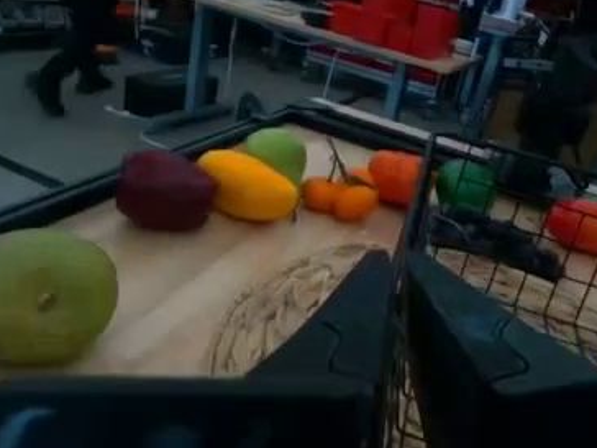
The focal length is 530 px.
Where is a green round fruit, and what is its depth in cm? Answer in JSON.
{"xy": [468, 196], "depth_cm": 57.9}
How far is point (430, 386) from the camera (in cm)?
8.6
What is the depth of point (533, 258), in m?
0.515
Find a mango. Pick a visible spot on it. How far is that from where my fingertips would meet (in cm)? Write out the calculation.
Where the fingertips would meet: at (405, 280), depth ~ 11.0 cm
Mango: at (256, 197), depth ~ 47.7 cm
Forward = object depth - fingertip depth = 47.7 - 11.0 = 36.7 cm
Right of the fingertips ~ -9.9 cm
Down from the fingertips ~ -0.9 cm
Total distance = sqrt(forward**2 + right**2 + down**2) = sqrt(36.7**2 + (-9.9)**2 + (-0.9)**2) = 38.0 cm
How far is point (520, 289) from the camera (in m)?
0.460
